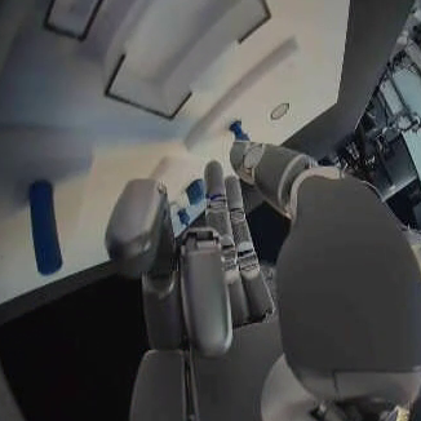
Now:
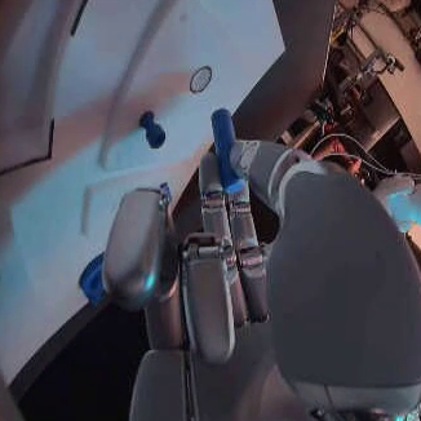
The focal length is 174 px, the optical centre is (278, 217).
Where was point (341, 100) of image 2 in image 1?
[368, 150]
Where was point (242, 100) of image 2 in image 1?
[296, 131]
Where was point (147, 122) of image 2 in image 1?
[236, 128]
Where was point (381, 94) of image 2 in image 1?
[402, 151]
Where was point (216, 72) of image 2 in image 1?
[290, 108]
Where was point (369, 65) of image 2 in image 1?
[396, 121]
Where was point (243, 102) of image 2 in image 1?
[296, 133]
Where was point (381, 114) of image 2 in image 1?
[400, 169]
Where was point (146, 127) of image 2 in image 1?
[235, 132]
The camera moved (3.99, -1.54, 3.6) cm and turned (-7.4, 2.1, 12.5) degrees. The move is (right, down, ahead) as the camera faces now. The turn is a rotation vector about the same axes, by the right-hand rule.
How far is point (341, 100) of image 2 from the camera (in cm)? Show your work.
Same point in image 1: (368, 150)
Lens distortion: too large to triangulate
Depth by eye ≈ 49.1 cm
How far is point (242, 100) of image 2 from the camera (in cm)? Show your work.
Same point in image 1: (296, 131)
Lens distortion: too large to triangulate
Depth by eye ≈ 21.2 cm
